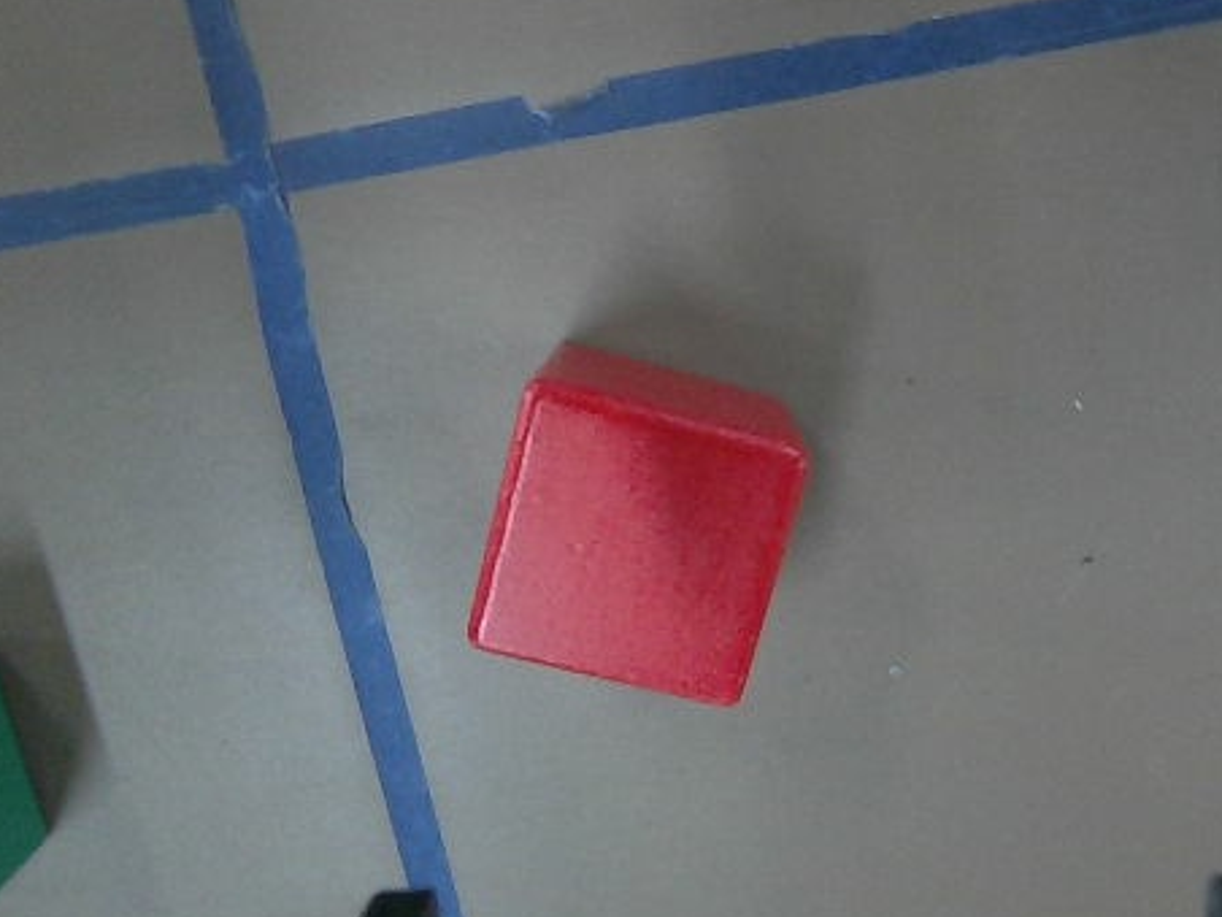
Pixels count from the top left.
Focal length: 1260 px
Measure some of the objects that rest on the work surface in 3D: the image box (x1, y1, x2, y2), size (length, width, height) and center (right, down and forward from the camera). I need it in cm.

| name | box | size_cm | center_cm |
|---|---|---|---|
| red cube | [470, 344, 808, 703] | [5.0, 4.8, 4.9] | [0.6, 0.8, 23.3] |

